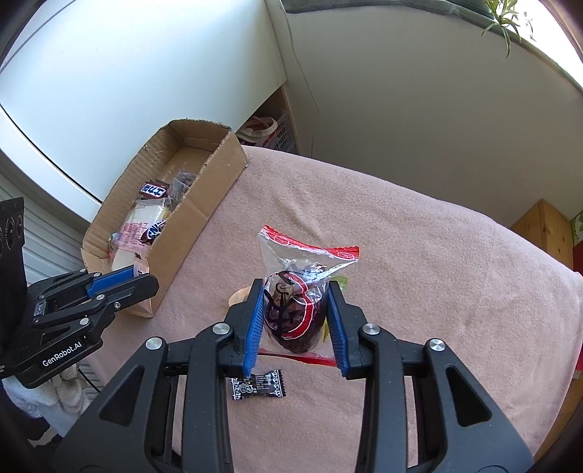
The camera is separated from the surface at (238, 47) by 39.8 centimeters.
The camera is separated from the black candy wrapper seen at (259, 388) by 16.8 centimeters.
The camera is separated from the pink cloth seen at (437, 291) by 18.0 centimeters.
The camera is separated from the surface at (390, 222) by 22.1 centimeters.
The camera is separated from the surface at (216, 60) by 37.4 centimeters.
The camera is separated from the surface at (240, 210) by 26.4 centimeters.
